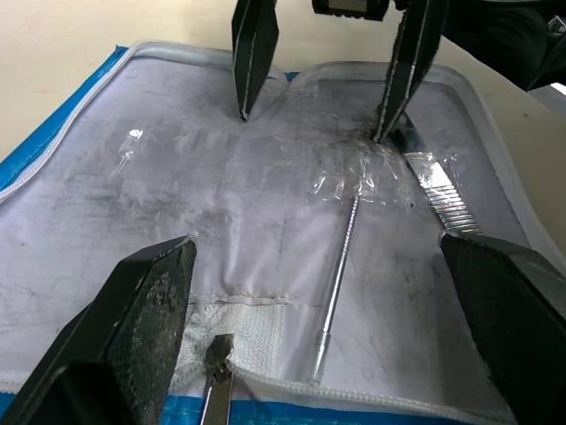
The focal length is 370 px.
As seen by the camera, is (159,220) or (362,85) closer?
(159,220)

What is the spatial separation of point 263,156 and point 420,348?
7.9 cm

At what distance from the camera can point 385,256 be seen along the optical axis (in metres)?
0.10

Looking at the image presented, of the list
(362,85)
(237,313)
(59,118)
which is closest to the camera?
(237,313)

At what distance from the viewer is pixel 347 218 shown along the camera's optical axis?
0.11 meters

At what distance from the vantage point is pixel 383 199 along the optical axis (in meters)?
0.12

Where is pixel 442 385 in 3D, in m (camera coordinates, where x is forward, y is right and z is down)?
(0.078, 0.034, 0.037)

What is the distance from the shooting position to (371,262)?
101mm

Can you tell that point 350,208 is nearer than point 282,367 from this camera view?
No

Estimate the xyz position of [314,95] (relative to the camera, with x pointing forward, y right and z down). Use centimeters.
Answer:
(16.3, 1.4, -5.2)

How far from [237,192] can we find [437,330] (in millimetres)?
69

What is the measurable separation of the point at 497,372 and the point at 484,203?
61 mm

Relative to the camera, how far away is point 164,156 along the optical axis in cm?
12.7

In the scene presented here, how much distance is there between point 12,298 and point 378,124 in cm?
12.6

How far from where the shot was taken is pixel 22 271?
95 mm

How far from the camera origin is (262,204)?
115mm

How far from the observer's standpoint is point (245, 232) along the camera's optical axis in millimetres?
107

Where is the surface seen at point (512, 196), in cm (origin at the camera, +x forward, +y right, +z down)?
(12.1, 7.7, -0.5)

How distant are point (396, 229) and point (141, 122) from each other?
0.10 metres

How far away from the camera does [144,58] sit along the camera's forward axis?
182 millimetres

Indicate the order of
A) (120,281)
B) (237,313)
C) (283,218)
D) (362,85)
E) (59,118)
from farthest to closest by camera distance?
(362,85)
(59,118)
(283,218)
(237,313)
(120,281)

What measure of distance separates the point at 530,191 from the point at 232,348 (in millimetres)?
116

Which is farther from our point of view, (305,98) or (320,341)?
(305,98)
